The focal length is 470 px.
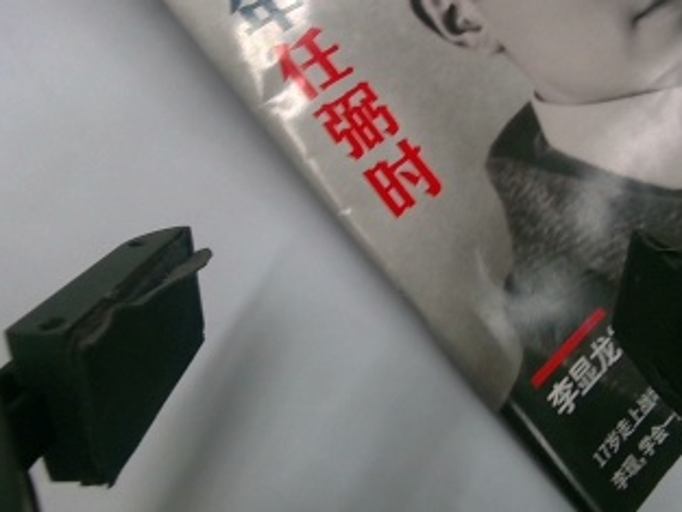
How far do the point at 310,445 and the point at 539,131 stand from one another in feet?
0.352

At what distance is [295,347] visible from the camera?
0.409 feet

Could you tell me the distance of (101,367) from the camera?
2.60 inches

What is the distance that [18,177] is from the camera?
0.449 feet

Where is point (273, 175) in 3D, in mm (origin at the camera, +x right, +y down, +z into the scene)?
(-19, -24, 141)

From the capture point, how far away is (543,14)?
0.138 meters

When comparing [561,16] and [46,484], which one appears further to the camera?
[561,16]

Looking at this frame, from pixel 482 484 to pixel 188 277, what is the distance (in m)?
0.087

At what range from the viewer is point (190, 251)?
0.095 meters

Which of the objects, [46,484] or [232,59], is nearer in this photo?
[46,484]

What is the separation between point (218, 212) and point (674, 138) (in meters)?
0.139

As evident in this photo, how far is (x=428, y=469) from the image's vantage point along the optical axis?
0.381 ft

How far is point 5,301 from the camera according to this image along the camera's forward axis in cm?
12.5

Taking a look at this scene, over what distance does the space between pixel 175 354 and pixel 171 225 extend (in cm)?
5.8

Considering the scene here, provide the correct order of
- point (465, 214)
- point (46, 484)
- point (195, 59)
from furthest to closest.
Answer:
point (195, 59), point (465, 214), point (46, 484)

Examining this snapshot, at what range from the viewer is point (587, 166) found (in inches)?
5.27

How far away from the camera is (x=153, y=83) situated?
150 mm

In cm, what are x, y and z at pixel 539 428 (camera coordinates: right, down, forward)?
(5.2, 4.5, 11.9)

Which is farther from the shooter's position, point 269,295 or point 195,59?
point 195,59

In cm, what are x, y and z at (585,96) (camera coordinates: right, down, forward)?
(7.4, -4.8, 13.7)

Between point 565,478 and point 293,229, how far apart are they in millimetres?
97

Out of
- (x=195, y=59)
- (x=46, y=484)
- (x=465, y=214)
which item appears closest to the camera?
(x=46, y=484)

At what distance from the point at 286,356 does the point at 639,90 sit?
0.132 meters
